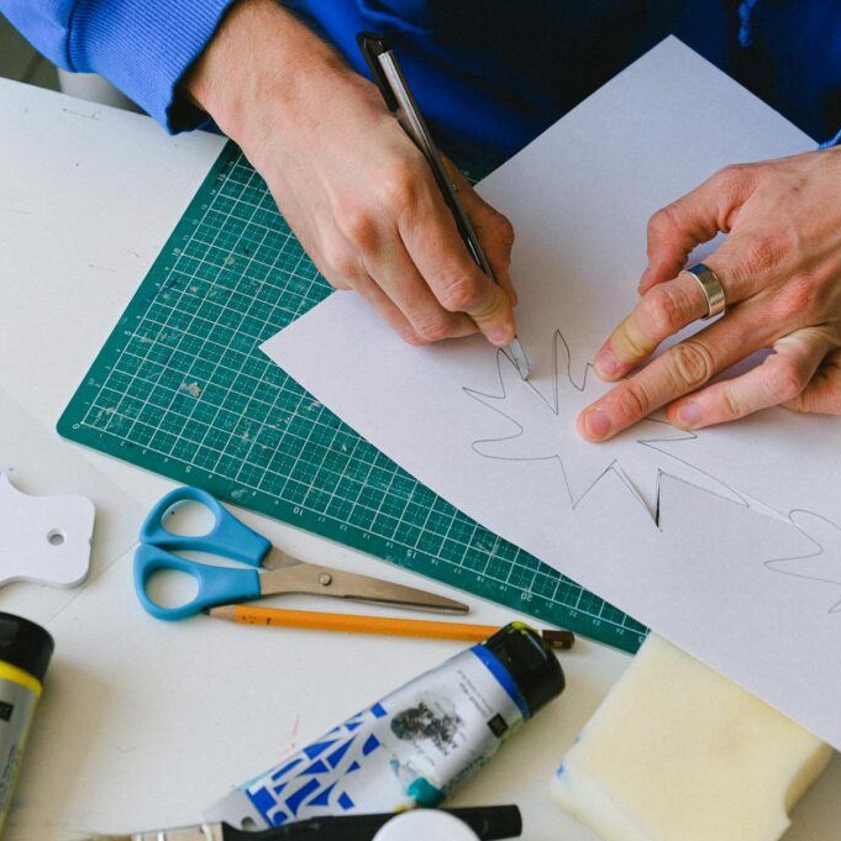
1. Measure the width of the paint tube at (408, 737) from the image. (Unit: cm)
Approximately 4.9 centimetres
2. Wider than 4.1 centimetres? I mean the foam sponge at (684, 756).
Yes
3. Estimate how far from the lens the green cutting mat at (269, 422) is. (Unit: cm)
Approximately 74.5 centimetres
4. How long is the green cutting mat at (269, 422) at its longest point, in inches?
Approximately 11.8 inches
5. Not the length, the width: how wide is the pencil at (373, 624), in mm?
Approximately 8 millimetres
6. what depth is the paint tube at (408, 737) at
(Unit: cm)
Approximately 64.2 centimetres
